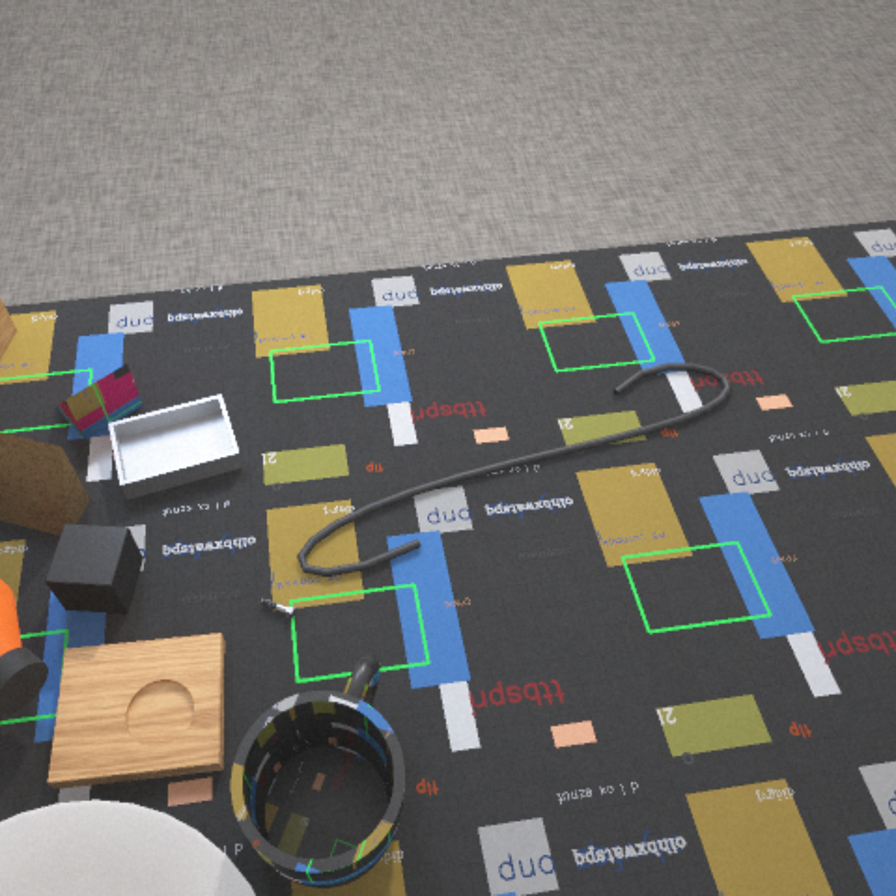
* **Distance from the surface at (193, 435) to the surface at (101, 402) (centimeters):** 6
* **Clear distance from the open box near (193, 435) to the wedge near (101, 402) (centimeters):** 1
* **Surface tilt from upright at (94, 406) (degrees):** 0
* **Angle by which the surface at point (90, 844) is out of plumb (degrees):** 62
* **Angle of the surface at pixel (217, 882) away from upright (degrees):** 62
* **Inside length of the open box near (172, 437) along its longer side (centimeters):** 7
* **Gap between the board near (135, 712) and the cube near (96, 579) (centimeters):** 2
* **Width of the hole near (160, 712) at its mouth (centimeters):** 3
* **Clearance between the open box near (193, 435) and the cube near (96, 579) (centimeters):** 4
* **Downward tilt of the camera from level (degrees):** 53
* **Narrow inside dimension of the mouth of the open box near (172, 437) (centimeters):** 4
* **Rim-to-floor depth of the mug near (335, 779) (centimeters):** 6
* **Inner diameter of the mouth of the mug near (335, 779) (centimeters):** 6
